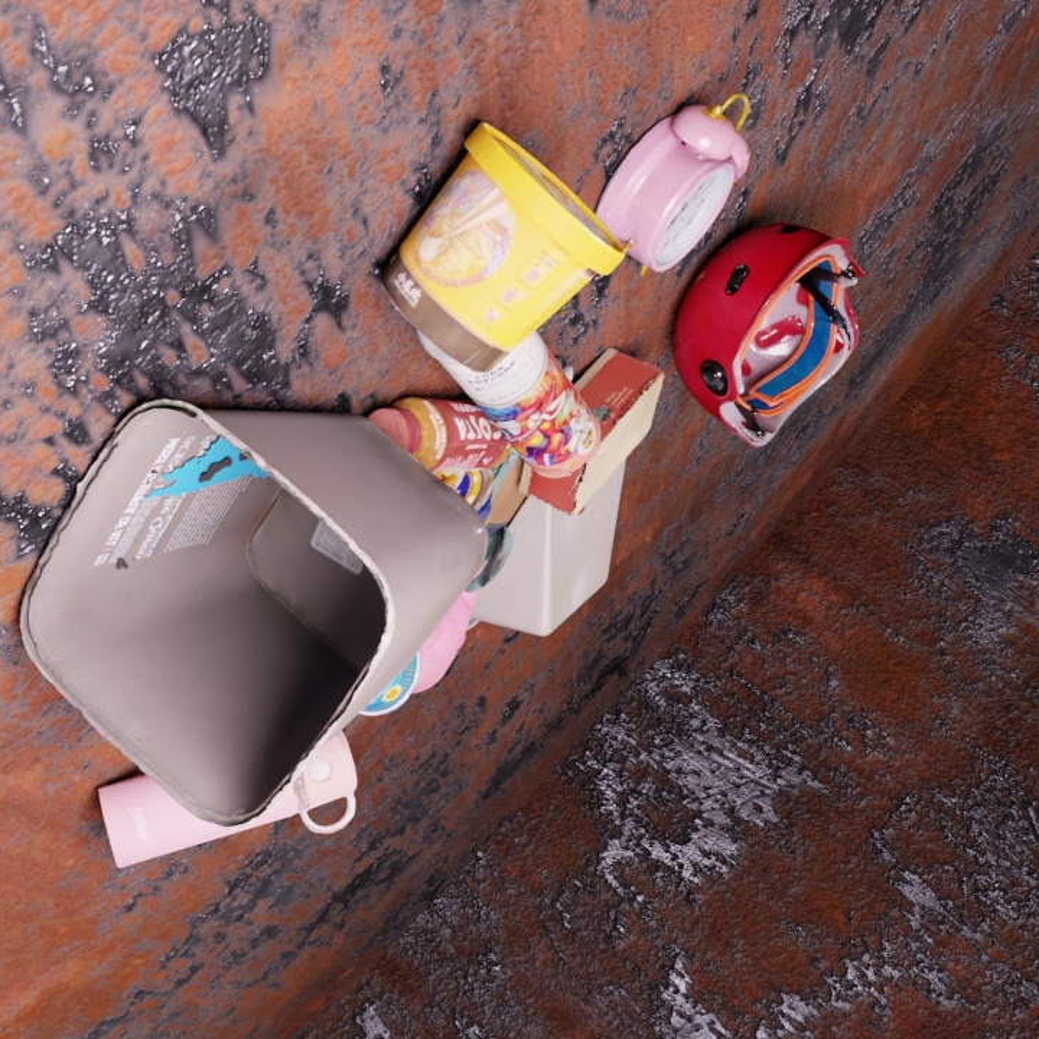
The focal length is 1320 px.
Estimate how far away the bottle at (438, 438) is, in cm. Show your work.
Edges: (368, 416), (508, 452)
Physical size parallel to the image plane ≈ 11.1 cm
Size in pixels = √((508 − 368)² + (452 − 416)²) = 145 px
Depth = focal length × physical size / size in pixels = 1320 × 11.1 / 145 = 101.0 cm
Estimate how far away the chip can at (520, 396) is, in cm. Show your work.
Edges: (421, 334), (551, 477)
Physical size parallel to the image plane ≈ 14.3 cm
Size in pixels = √((551 − 421)² + (477 − 334)²) = 193 px
Depth = focal length × physical size / size in pixels = 1320 × 14.3 / 193 = 97.8 cm
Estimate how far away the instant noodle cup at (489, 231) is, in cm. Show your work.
Edges: (560, 179), (424, 337)
Physical size parallel to the image plane ≈ 12.9 cm
Size in pixels = √((560 − 424)² + (337 − 179)²) = 208 px
Depth = focal length × physical size / size in pixels = 1320 × 12.9 / 208 = 81.9 cm
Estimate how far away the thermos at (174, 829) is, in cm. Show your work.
Edges: (105, 832), (357, 775)
Physical size parallel to the image plane ≈ 20.8 cm
Size in pixels = √((357 − 105)² + (832 − 775)²) = 258 px
Depth = focal length × physical size / size in pixels = 1320 × 20.8 / 258 = 106.4 cm
